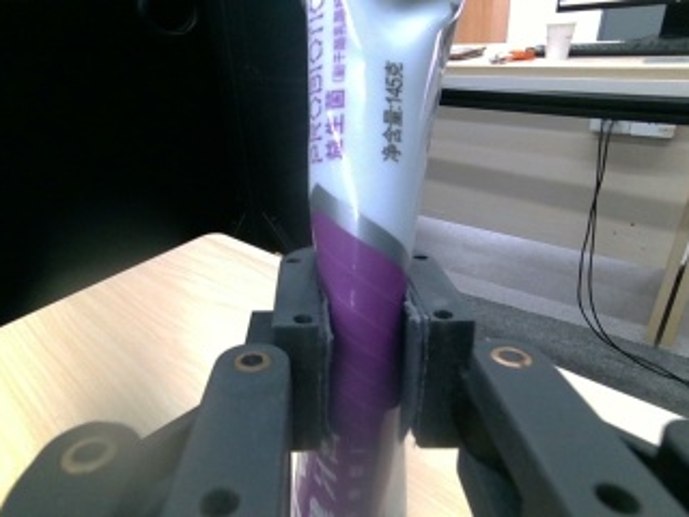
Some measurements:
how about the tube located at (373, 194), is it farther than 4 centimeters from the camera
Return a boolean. True
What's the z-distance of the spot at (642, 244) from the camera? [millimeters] 1293 millimeters.
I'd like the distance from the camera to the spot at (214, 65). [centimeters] 142.0 centimeters.
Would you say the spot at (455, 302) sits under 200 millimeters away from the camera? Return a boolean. True
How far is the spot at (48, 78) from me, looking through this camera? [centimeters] 96.0 centimeters.
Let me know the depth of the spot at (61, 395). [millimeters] 399 millimeters.
